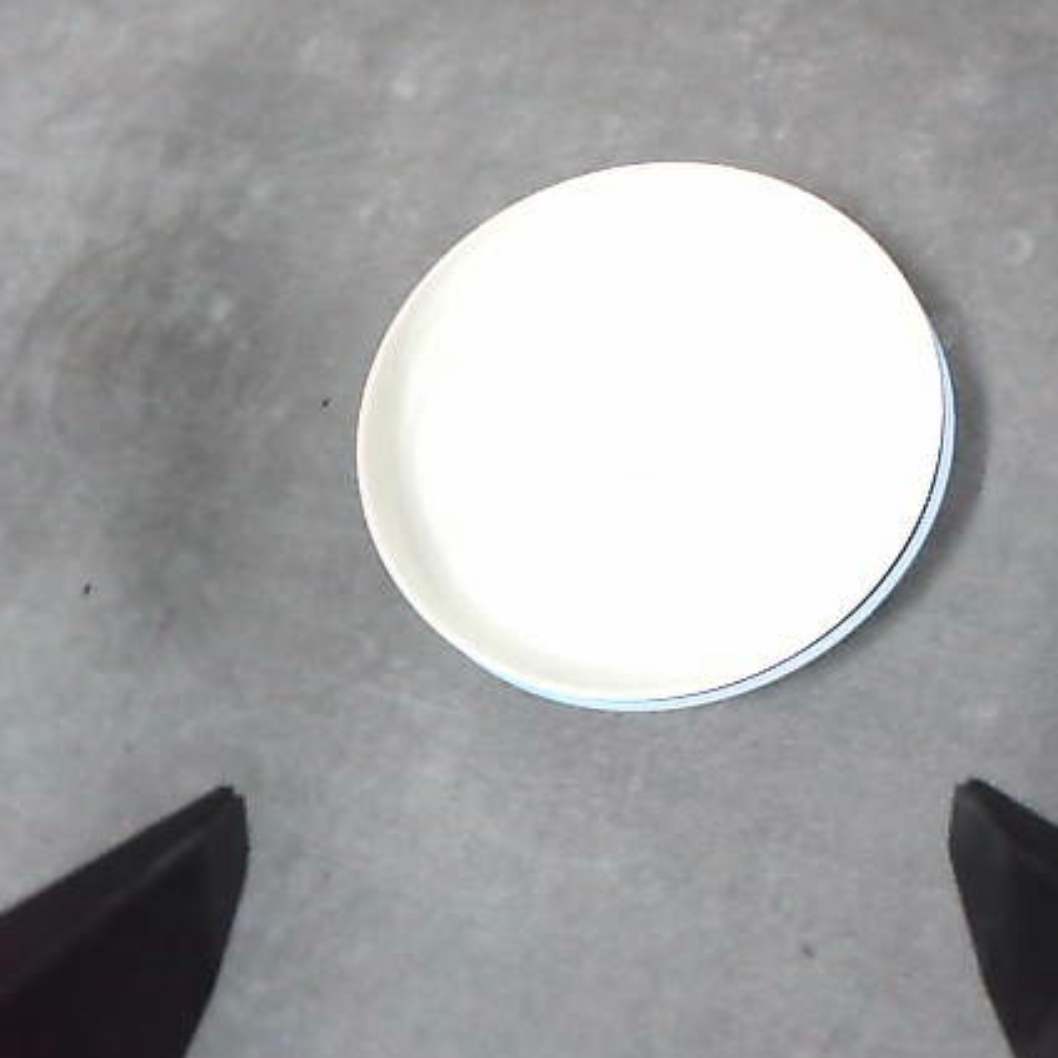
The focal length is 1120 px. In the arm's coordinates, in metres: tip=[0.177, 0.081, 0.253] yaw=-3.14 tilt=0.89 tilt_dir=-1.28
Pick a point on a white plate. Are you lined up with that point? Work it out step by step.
White plate: pixel (660, 417)
Where the gripper would land if lowered vertically: (864, 1016)
Offset right in the image ≈ -0.053 m
Offset up in the image ≈ 0.205 m
Image right, in the arm's axes = (cos(yaw), sin(yaw)) = (cos(-3.14), sin(-3.14)) = (-1.000, -0.002)
Image up, in the arm's axes = (-sin(yaw), cos(yaw)) = (0.002, -1.000)
Move = offset right × image right + offset up × image up = -0.053 × (-1.000, -0.002) + 0.205 × (0.002, -1.000) = (0.053, -0.205) m
Target = tip + move = (0.177, 0.081) + (0.053, -0.205) = (0.230, -0.124) m
Distance to move = √(0.053² + (-0.205)²) = 0.212 m
Lined up (within 0.02 m)? 0.212 ≥ 0.02, so no
